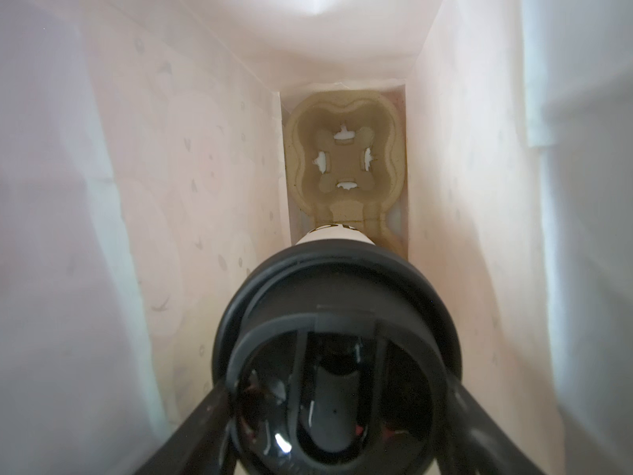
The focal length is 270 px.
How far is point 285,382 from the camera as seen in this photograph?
0.079m

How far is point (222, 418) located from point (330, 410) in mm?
29

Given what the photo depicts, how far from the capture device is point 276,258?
8.9 centimetres

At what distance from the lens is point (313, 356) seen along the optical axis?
7.7 cm

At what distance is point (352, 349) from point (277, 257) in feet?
0.118

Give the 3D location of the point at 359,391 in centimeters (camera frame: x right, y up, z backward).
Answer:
(1.3, -4.1, -7.7)

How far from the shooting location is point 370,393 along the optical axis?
0.251 feet

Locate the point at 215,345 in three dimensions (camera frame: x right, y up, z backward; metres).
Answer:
(-0.033, -0.033, -0.092)

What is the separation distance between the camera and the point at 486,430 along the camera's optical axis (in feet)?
0.191

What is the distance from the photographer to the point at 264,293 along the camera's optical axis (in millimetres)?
89

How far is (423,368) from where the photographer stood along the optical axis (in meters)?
0.072

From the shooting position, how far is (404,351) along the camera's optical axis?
0.074 meters

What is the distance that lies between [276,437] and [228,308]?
0.126ft

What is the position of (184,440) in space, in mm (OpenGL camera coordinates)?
(-28, -41, -61)

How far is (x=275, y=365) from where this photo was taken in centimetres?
7.8
